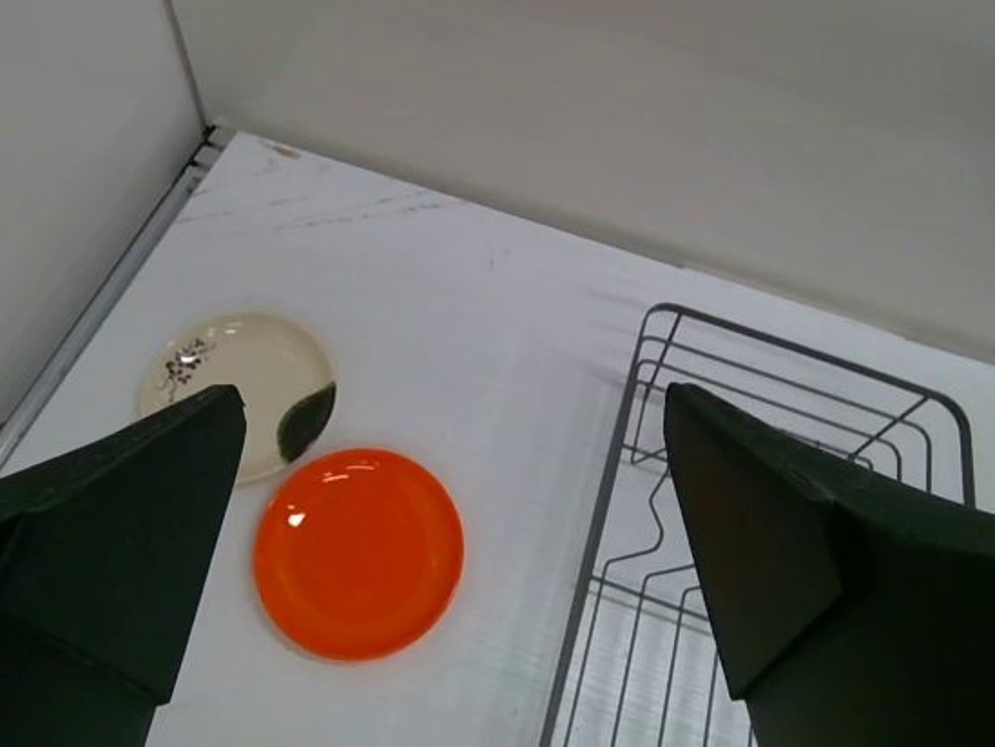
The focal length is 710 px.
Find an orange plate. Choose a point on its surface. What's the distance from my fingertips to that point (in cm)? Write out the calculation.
Where the fingertips would meet: pixel (448, 399), depth ≈ 14.9 cm
Orange plate: pixel (359, 533), depth ≈ 52.8 cm
Forward = object depth − fingertip depth = 52.8 − 14.9 = 37.9 cm
Right of the fingertips ≈ -8.1 cm
Down from the fingertips ≈ 14.2 cm
Total distance = √(forward² + right² + down²) = √(37.9² + (-8.1)² + 14.2²) = 41.3 cm
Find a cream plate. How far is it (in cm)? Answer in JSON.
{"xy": [260, 352], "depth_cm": 59.9}
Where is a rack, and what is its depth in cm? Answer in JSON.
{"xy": [638, 673], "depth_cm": 50.3}
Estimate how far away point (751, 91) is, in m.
0.536
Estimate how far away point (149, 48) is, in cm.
63.2
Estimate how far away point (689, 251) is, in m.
0.696
